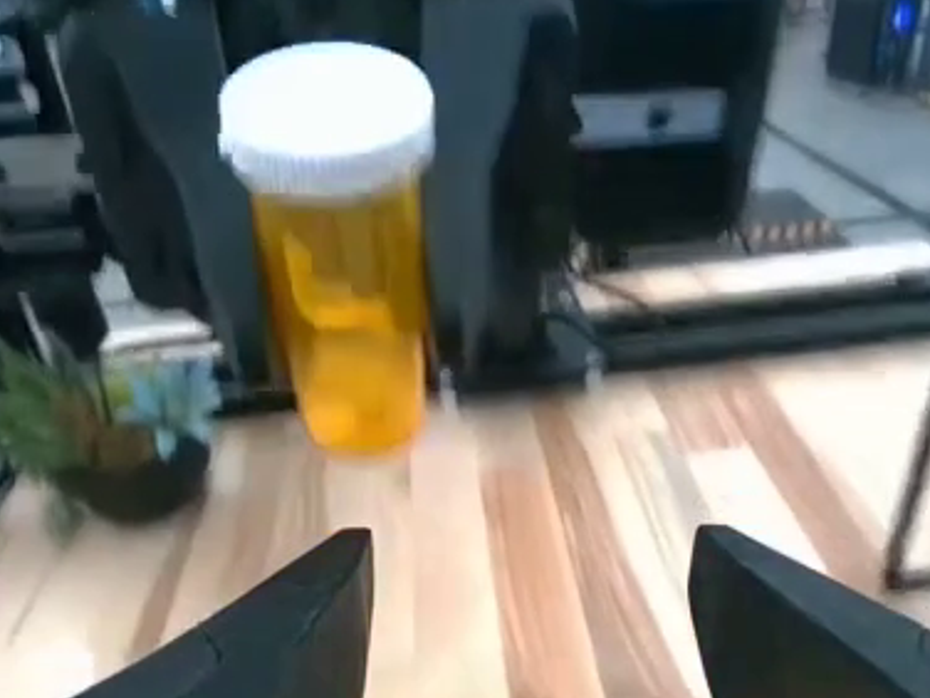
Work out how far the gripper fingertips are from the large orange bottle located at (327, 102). 2.6 inches
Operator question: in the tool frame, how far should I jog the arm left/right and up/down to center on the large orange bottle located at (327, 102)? left: 1.1 inches, up: 2.3 inches
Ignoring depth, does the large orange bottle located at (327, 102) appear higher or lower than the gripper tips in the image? higher
